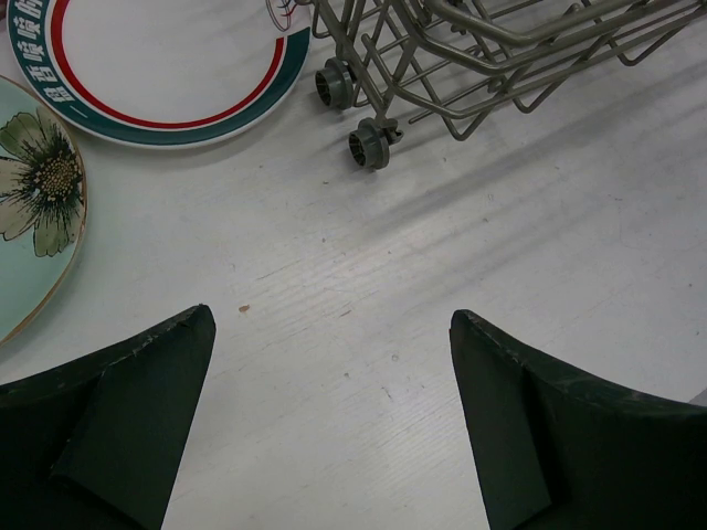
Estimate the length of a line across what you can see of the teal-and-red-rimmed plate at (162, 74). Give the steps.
Actual size ≈ 17.7 cm
Edge pixels: (24, 73), (299, 73)
Size in the image = 299 - 24 = 275 px
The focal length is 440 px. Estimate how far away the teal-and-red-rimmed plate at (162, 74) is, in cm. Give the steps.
Depth = focal length · actual size / size in the image = 440 · 17.7 / 275 = 28.3 cm
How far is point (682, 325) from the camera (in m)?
0.33
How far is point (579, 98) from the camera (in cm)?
36.8
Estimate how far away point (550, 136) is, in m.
0.35
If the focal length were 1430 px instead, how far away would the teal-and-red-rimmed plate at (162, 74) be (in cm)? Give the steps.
Depth = focal length · actual size / size in the image = 1430 · 17.7 / 275 = 92.0 cm
